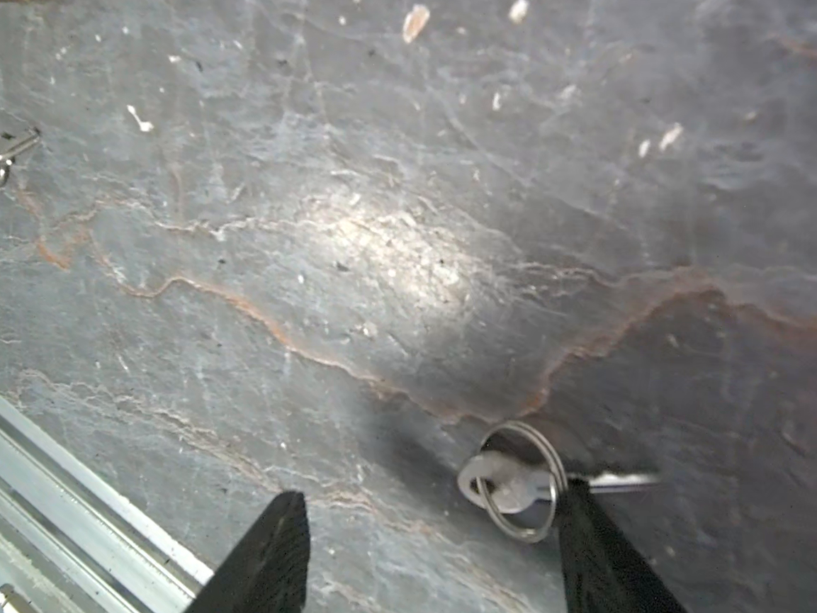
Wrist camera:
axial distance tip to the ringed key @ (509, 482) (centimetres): 0.9
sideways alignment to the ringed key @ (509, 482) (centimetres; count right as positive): 1.7
